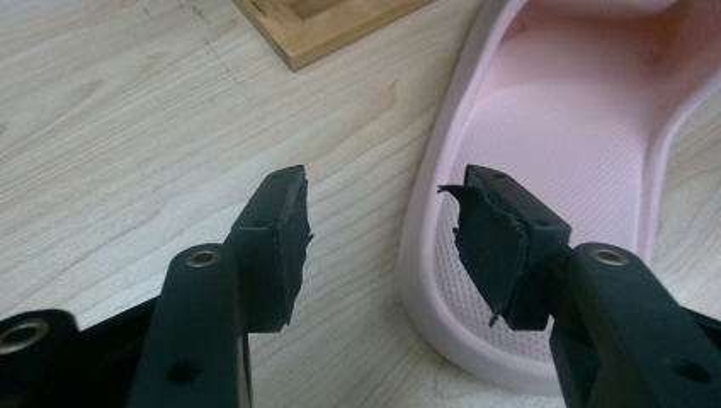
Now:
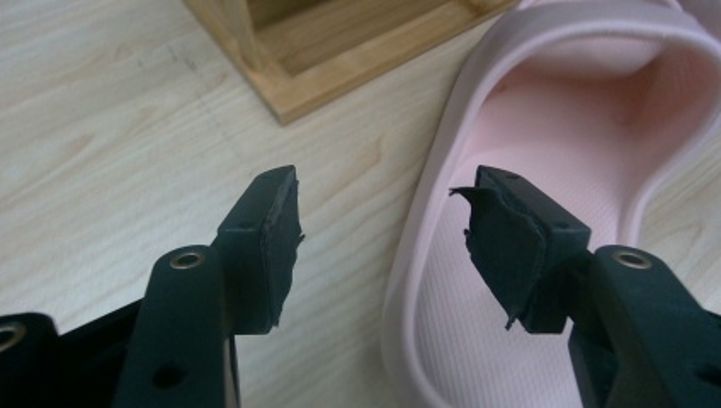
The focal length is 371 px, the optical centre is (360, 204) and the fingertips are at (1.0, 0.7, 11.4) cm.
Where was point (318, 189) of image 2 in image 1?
[332, 132]
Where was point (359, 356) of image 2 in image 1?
[376, 290]
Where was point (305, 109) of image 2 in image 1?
[317, 54]
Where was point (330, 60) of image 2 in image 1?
[343, 3]
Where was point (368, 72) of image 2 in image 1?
[382, 15]
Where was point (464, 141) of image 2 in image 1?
[479, 87]
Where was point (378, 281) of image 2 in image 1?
[394, 220]
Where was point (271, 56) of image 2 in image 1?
[280, 1]
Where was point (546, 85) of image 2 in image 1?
[568, 24]
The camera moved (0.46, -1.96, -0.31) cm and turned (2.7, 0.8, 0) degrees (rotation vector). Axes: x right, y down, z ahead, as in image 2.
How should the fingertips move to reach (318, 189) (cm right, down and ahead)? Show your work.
Same point in image 1: (332, 132)
Lens distortion: small
Without the rotation = (332, 132) rotated by (-2.7, -0.8, 0) degrees = (327, 150)
Shift in y = 150 - 189 = -39 px
Pixels from centre = 150 - 204 = -54 px
Depth = (focal length * move down - pixels from centre * move ahead) / shift = (371 * (-1.96) - (-54) * (-0.31)) / (-39) = (-727.16 - 16.74) / (-39) = -743.9 / (-39) = 19.1 cm
Right of the camera = (x - centre x) * depth / focal length = (318 - 360) * 19.1 / 371 = -2.2 cm
Down from the camera = (y - centre y) * depth / focal length = (189 - 204) * 19.1 / 371 = -0.8 cm
From the fingertips = (right, down, depth) - fingertips = (-2.2, -0.8, 19.1) - (1.0, 0.7, 11.4) = (-3.2, -1.5, 7.7) cm
Between the fingers? no
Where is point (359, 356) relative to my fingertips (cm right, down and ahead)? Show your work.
Same point in image 1: (376, 290)
Lens distortion: small
Without the rotation = (376, 290) rotated by (-2.7, -0.8, 0) degrees = (371, 309)
Shift in y = 309 - 356 = -47 px
Pixels from centre = 309 - 204 = 105 px
Depth = (focal length * move down - pixels from centre * move ahead) / shift = (371 * (-1.96) - 105 * (-0.31)) / (-47) = (-727.16 - (-32.55)) / (-47) = -694.61 / (-47) = 14.8 cm
Right of the camera = (x - centre x) * depth / focal length = (359 - 360) * 14.8 / 371 = 0.0 cm
Down from the camera = (y - centre y) * depth / focal length = (356 - 204) * 14.8 / 371 = 6.1 cm
From the fingertips = (right, down, depth) - fingertips = (0.0, 6.1, 14.8) - (1.0, 0.7, 11.4) = (-1.0, 5.4, 3.4) cm
Between the fingers? no
